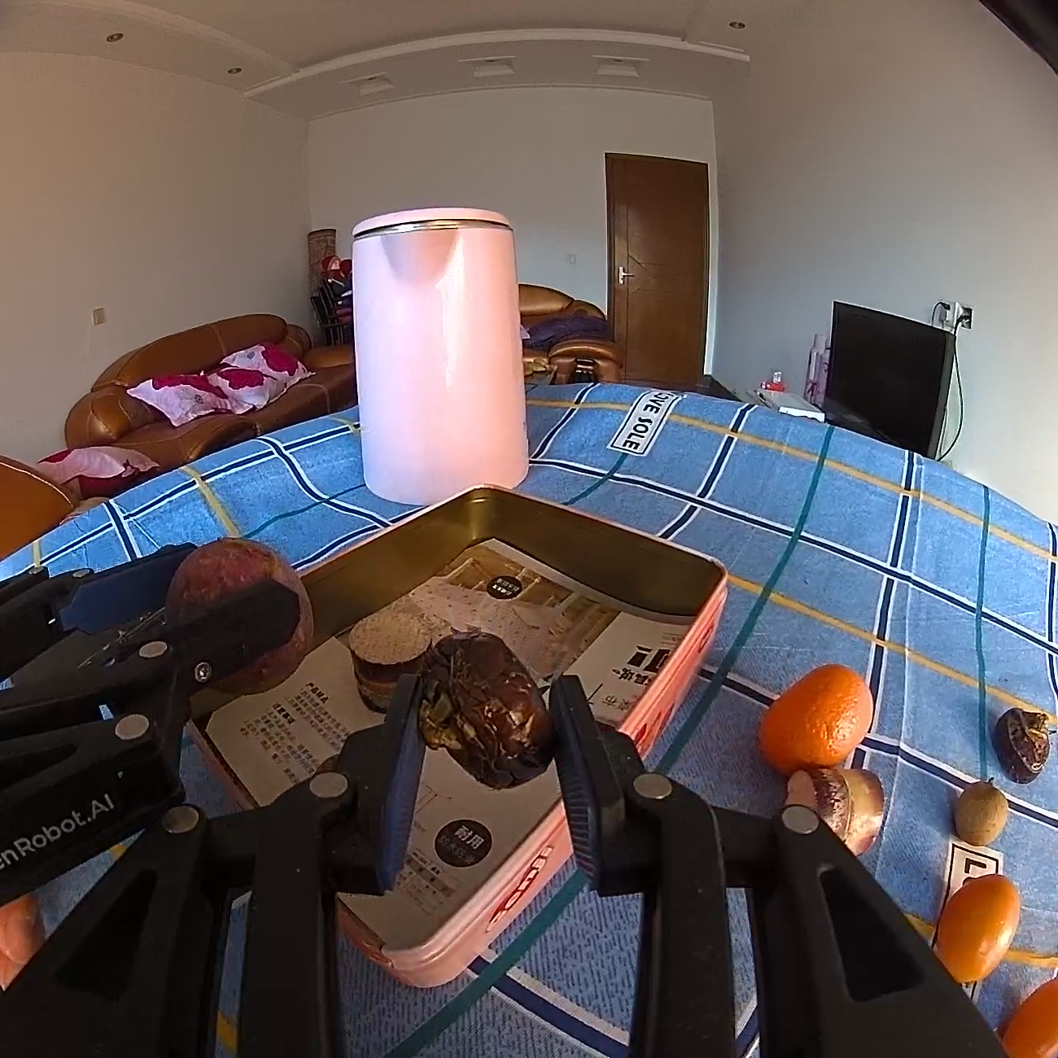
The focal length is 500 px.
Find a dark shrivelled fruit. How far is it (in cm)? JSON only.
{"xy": [480, 710], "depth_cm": 9.8}
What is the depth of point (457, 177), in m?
3.255
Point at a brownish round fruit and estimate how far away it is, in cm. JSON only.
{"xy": [223, 567], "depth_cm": 13.1}
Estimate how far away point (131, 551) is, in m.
0.305
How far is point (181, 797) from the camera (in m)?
0.071
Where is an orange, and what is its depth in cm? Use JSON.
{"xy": [819, 718], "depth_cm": 13.8}
